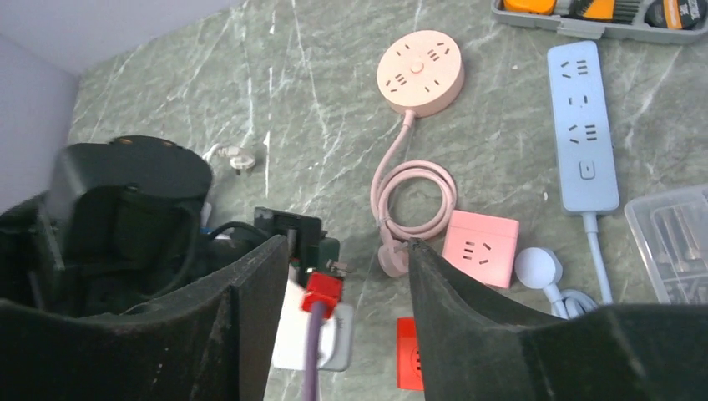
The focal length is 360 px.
Query: Which side of the white power strip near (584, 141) is its far side from the gripper, left or right, as the camera sees it?
Result: right
Query: Should the gripper head left in the camera's view if it wants to get sideways closer to the white power strip?
Result: no
